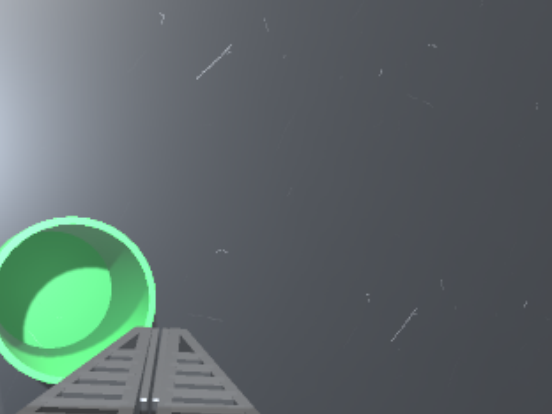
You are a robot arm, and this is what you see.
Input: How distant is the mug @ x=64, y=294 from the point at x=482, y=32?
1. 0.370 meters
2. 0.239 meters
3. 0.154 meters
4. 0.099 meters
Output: 1.
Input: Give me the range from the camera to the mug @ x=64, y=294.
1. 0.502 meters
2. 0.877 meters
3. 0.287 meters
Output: 3.
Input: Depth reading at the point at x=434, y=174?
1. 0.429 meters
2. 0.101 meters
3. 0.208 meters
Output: 1.
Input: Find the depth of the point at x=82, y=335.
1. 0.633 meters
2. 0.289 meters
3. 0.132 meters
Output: 2.
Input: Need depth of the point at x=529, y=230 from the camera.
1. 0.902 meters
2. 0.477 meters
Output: 2.
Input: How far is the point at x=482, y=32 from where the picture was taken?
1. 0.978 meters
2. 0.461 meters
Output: 2.
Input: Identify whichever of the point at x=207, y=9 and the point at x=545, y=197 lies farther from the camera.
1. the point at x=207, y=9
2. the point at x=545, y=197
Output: 2.
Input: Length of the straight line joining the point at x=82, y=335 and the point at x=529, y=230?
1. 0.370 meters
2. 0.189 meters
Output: 1.
